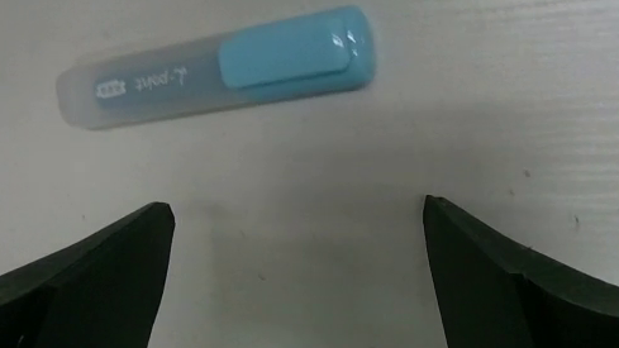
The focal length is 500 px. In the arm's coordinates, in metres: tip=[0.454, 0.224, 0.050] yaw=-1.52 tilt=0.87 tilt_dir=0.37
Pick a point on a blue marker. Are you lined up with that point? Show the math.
Blue marker: at (317, 53)
Where the gripper would land, going straight down: (319, 199)
Gap right in the image: about 0.007 m
Gap up in the image: about 0.046 m
Image right, in the arm's axes = (cos(yaw), sin(yaw)) = (cos(-1.52), sin(-1.52)) = (0.051, -0.999)
Image up, in the arm's axes = (-sin(yaw), cos(yaw)) = (0.999, 0.051)
Move = gap right * image right + gap up * image up = 0.007 * (0.051, -0.999) + 0.046 * (0.999, 0.051) = (0.046, -0.005) m
New position = tip + move = (0.454, 0.224) + (0.046, -0.005) = (0.500, 0.219) m
Distance to move = sqrt(0.046^2 + (-0.005)^2) = 0.046 m
Lined up (within 0.02 m)? 0.046 >= 0.02, so no
